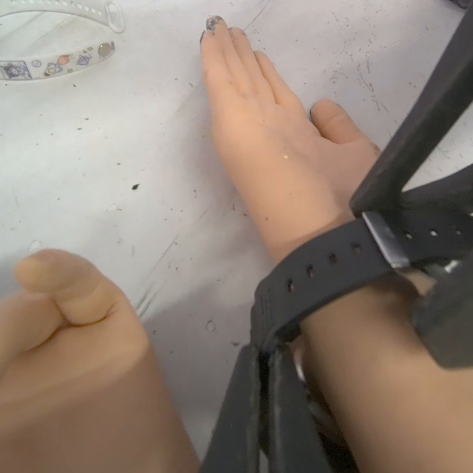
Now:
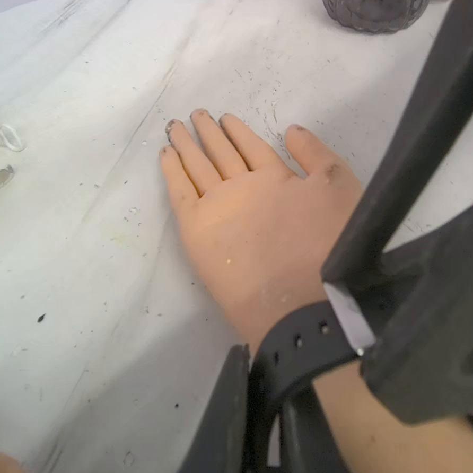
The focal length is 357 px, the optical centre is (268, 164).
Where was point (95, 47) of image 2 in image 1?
out of view
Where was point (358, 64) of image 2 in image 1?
hidden
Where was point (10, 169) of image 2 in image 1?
[112, 46]
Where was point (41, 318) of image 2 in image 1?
[134, 187]
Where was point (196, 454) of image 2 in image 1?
on the gripper
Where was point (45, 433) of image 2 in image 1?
[136, 284]
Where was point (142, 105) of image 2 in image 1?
[238, 22]
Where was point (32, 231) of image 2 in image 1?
[128, 109]
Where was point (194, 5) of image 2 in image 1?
out of view
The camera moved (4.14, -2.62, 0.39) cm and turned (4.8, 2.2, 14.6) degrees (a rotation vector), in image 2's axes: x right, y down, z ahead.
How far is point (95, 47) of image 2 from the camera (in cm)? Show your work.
Same point in image 1: out of view, so can't triangulate
Estimated depth: about 32.6 cm
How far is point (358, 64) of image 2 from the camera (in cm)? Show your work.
Same point in image 1: hidden, so can't triangulate
Estimated depth: about 30.7 cm
